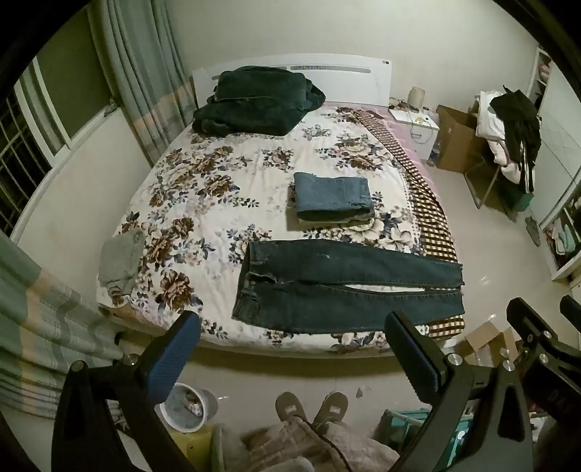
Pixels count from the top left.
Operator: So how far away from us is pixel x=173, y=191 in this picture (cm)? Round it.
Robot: 104 cm.
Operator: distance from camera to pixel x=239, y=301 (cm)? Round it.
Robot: 73 cm.
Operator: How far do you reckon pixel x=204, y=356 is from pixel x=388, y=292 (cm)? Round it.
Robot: 98 cm.
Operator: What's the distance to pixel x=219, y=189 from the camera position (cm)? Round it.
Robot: 102 cm.
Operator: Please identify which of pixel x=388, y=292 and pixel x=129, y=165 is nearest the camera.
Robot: Pixel x=388, y=292.
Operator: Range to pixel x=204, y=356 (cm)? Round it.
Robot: 103 cm.
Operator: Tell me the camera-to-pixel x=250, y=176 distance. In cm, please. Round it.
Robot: 107 cm.
